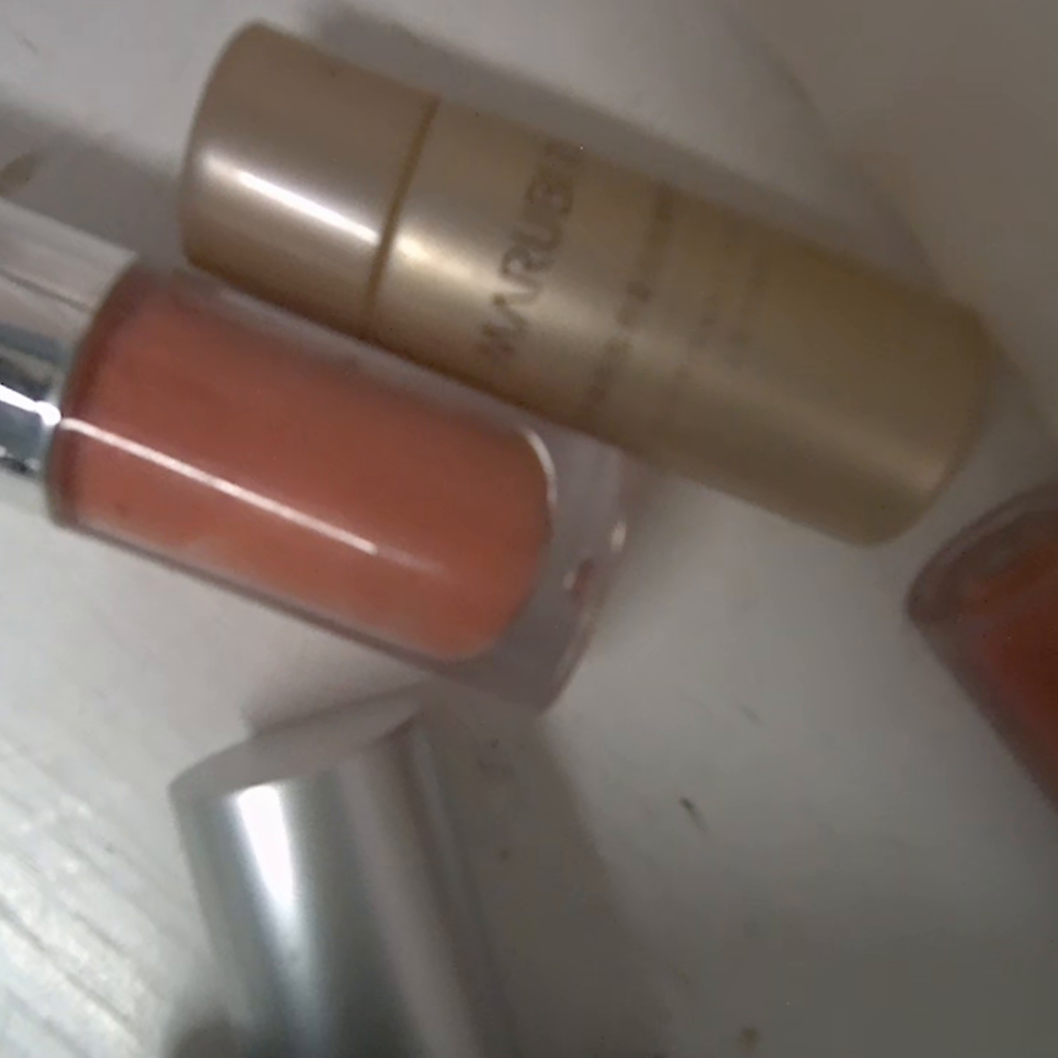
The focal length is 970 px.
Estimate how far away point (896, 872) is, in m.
0.09
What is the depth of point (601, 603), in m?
0.09
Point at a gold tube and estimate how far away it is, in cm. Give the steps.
Pixel: (444, 233)
Endpoints: (192, 128), (965, 450)
Span in the image = √((965 − 192)² + (450 − 128)²) = 837 px
Real span ≈ 6.5 cm
Distance = focal length × real span ÷ span in the image = 970 × 6.5 ÷ 837 = 7.5 cm
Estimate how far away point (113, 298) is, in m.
0.08
